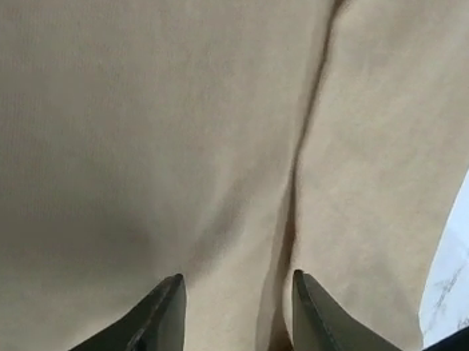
- how far is the tan cloth @ x=60, y=91 away from the gripper tips
Measure in mm.
- 70 mm
